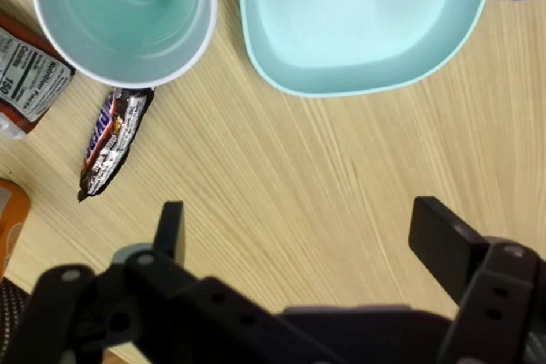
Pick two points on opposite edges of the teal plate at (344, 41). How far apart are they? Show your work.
Physical span ≈ 18.1 cm
Edge pixels: (244, 30), (472, 30)
Apparent span = 472 - 244 = 228 px
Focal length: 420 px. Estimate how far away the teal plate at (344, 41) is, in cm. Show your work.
Distance from the camera = focal length * physical span / apparent span = 420 * 18.1 / 228 = 33.3 cm
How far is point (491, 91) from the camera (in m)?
0.402
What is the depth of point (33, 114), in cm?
32.2
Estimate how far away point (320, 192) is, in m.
0.459
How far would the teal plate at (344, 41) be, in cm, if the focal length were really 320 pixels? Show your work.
Distance from the camera = focal length * physical span / apparent span = 320 * 18.1 / 228 = 25.4 cm
